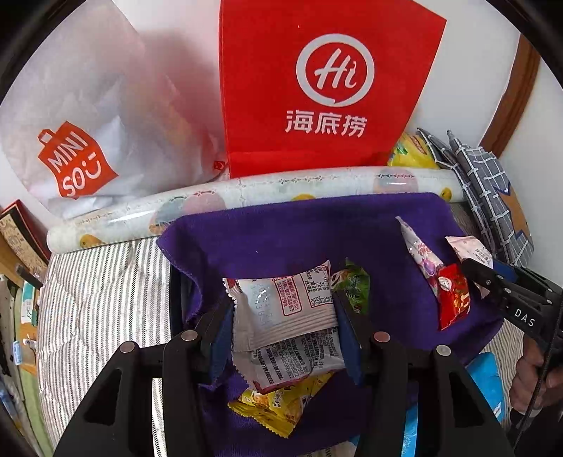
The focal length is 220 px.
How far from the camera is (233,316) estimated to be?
0.10 metres

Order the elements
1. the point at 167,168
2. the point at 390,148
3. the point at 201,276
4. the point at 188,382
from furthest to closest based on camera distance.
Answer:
the point at 390,148 → the point at 167,168 → the point at 201,276 → the point at 188,382

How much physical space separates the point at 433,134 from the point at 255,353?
53.8 cm

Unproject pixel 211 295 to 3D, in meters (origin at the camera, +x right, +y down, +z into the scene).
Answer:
(-0.061, 0.058, 0.176)

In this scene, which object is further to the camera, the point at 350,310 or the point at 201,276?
the point at 201,276

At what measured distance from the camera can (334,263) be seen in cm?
20.9

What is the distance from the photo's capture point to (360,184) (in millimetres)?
231

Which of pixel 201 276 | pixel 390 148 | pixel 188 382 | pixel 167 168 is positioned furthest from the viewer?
pixel 390 148

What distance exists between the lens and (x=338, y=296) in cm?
10.2

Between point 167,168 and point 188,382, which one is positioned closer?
point 188,382

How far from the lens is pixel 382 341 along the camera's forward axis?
6.6 centimetres

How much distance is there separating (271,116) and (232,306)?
191 millimetres

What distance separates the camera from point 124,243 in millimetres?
208

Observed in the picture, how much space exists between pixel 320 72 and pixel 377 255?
0.20 metres

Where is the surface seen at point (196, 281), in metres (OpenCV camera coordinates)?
(-0.067, 0.041, 0.159)

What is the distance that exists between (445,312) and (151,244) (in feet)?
1.06

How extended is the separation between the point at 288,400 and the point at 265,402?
1.6 centimetres

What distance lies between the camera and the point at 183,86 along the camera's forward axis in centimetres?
22.9

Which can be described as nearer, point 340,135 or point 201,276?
point 201,276

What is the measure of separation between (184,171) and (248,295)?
18.1 centimetres

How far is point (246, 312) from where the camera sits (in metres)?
0.10

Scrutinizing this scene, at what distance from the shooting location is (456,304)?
15.3cm

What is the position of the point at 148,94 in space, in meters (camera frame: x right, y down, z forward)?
(-0.124, -0.126, 0.146)
